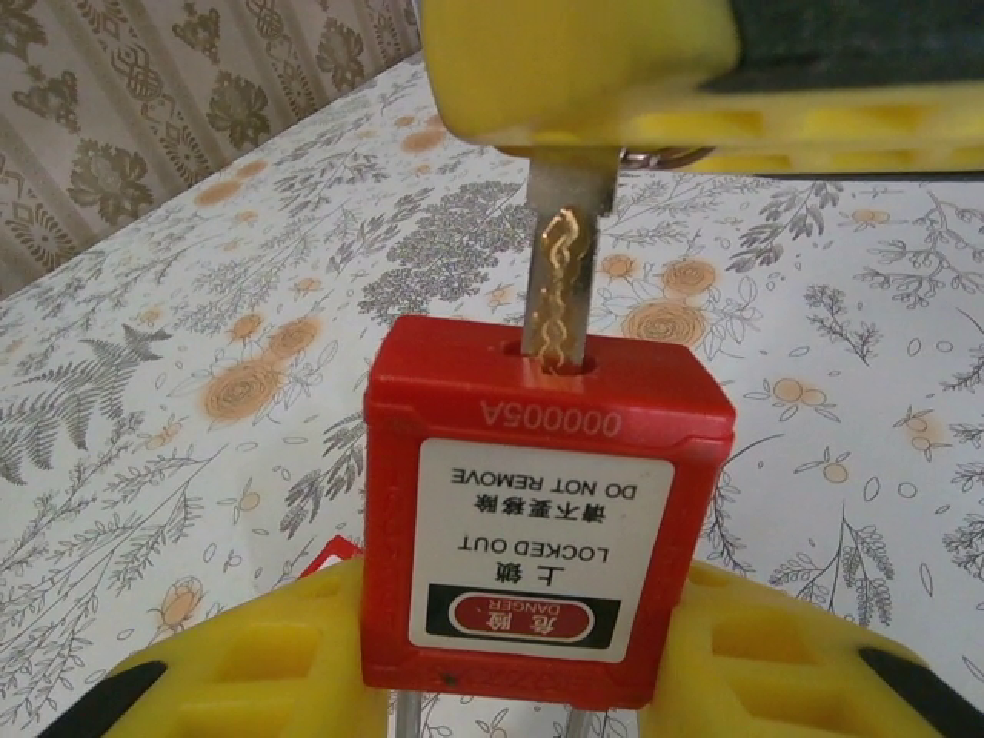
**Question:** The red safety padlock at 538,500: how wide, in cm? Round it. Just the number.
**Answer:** 4

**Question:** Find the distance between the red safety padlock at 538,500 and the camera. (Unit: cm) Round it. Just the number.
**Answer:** 6

